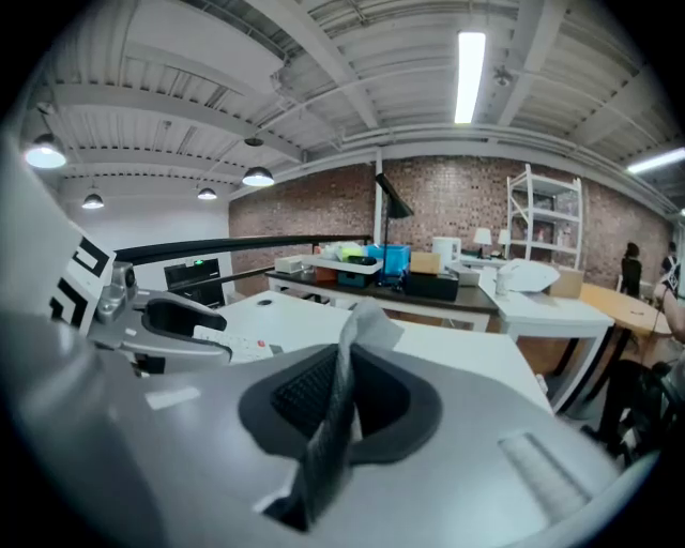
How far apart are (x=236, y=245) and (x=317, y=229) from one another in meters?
2.674

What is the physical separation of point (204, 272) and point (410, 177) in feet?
21.771

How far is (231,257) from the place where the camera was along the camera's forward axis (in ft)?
18.217

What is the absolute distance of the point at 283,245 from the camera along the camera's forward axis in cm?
117.7

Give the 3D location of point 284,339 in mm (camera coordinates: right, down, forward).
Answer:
(-132, 160, 321)

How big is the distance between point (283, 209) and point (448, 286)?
4107 millimetres

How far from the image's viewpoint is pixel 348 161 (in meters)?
2.780

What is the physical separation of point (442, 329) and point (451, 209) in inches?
99.20

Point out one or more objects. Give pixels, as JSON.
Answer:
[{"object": "grey cloth", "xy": [365, 321]}]

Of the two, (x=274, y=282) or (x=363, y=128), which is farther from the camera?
(x=363, y=128)

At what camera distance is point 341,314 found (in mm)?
446

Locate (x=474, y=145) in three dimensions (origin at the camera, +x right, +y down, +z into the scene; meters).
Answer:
(2.031, -1.909, 1.729)

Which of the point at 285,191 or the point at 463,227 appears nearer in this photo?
the point at 463,227

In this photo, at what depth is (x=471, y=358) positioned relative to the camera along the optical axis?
0.239 m

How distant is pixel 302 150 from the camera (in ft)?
10.184

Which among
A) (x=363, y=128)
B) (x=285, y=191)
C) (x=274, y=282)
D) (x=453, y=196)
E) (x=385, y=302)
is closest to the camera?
(x=385, y=302)

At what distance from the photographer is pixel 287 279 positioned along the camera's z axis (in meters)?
0.883

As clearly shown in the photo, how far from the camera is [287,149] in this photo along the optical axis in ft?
9.020
